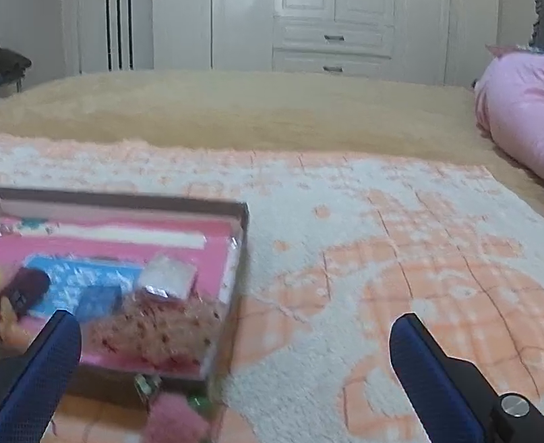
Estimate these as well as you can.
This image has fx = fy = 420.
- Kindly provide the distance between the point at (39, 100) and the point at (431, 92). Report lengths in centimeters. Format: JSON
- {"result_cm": 135.0}
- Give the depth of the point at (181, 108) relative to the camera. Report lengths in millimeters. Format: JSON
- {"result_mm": 943}
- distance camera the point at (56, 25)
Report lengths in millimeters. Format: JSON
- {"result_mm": 2810}
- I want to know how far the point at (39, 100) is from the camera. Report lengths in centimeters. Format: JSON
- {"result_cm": 103.5}
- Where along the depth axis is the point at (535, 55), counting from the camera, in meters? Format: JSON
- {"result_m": 0.697}
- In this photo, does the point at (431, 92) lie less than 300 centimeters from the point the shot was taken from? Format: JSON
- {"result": true}
